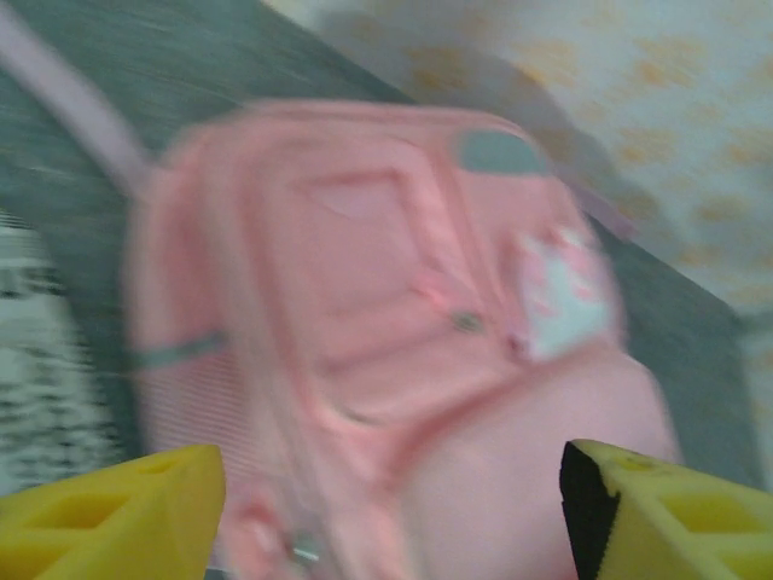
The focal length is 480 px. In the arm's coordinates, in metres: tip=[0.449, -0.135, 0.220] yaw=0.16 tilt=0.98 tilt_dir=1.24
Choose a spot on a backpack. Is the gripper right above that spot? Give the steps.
Backpack: pixel (375, 305)
Spot straight below the gripper: (172, 473)
Offset right in the image ~ 0.070 m
Offset up in the image ~ 0.081 m
Image right, in the arm's axes = (cos(yaw), sin(yaw)) = (cos(0.16), sin(0.16)) = (0.987, 0.159)
Image up, in the arm's axes = (-sin(yaw), cos(yaw)) = (-0.159, 0.987)
Move = offset right * image right + offset up * image up = 0.070 * (0.987, 0.159) + 0.081 * (-0.159, 0.987) = (0.056, 0.091) m
Target = tip + move = (0.449, -0.135) + (0.056, 0.091) = (0.505, -0.044) m
Length of the move = sqrt(0.056**2 + 0.091**2) = 0.107 m
Lined up (within 0.02 m)? 0.107 >= 0.02, so no
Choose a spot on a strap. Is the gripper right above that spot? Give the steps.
Strap: pixel (60, 87)
Spot straight below the gripper: (172, 473)
Offset right in the image ~ -0.095 m
Offset up in the image ~ 0.214 m
Image right, in the arm's axes = (cos(yaw), sin(yaw)) = (cos(0.16), sin(0.16)) = (0.987, 0.159)
Image up, in the arm's axes = (-sin(yaw), cos(yaw)) = (-0.159, 0.987)
Move = offset right * image right + offset up * image up = -0.095 * (0.987, 0.159) + 0.214 * (-0.159, 0.987) = (-0.128, 0.196) m
Target = tip + move = (0.449, -0.135) + (-0.128, 0.196) = (0.321, 0.061) m
Length of the move = sqrt((-0.128)**2 + 0.196**2) = 0.234 m
Lined up (within 0.02 m)? 0.234 >= 0.02, so no
